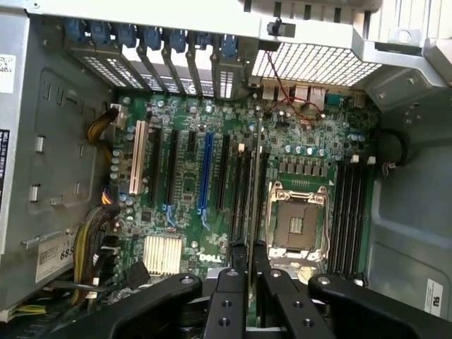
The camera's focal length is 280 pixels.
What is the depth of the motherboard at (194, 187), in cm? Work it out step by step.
Actual span ~ 26.9 cm
Opposite edges: (109, 187), (335, 187)
Apparent span = 335 - 109 = 226 px
Distance from the camera = focal length * actual span / apparent span = 280 * 26.9 / 226 = 33.3 cm
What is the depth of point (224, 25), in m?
0.19
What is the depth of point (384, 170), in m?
0.33
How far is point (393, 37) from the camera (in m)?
0.21
